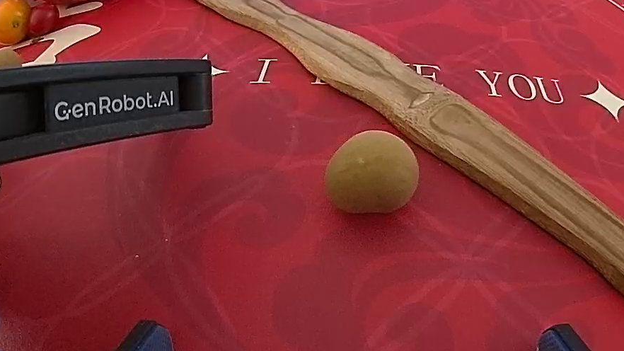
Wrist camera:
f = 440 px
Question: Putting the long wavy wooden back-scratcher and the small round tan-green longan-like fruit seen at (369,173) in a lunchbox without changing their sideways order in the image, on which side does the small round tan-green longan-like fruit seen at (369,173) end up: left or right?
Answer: Left

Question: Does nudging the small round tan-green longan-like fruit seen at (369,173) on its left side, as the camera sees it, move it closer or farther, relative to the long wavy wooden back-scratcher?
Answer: Closer

